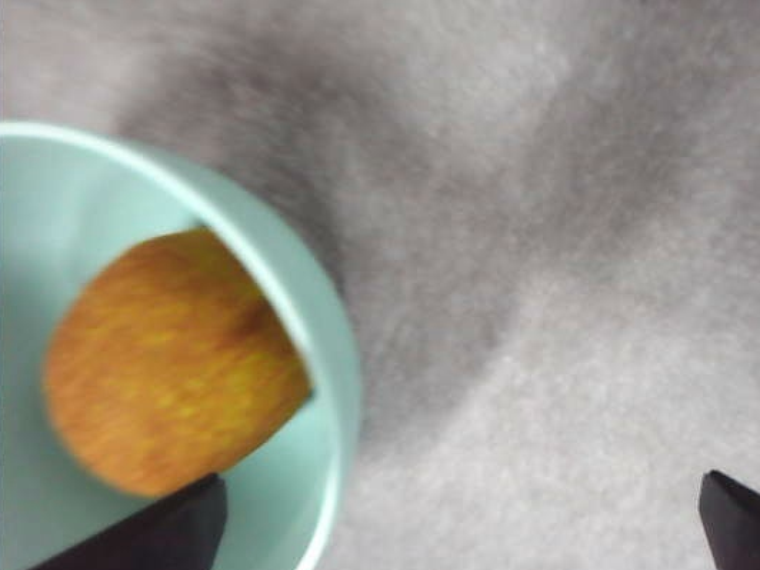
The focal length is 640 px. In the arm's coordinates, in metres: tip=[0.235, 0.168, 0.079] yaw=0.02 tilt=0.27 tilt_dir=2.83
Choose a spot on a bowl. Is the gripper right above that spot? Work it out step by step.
Bowl: pixel (82, 196)
Going straight down, the gripper lands at: (517, 390)
Offset right in the image ≈ -0.118 m
Offset up in the image ≈ 0.048 m
Image right, in the arm's axes = (cos(yaw), sin(yaw)) = (cos(0.02), sin(0.02)) = (1.000, 0.020)
Image up, in the arm's axes = (-sin(yaw), cos(yaw)) = (-0.020, 1.000)
Move = offset right × image right + offset up × image up = -0.118 × (1.000, 0.020) + 0.048 × (-0.020, 1.000) = (-0.119, 0.046) m
Goal = tip + move = (0.235, 0.168) + (-0.119, 0.046) = (0.116, 0.214) m
Length of the move = √((-0.119)² + 0.046²) = 0.128 m
Lined up (within 0.02 m)? 0.128 ≥ 0.02, so no
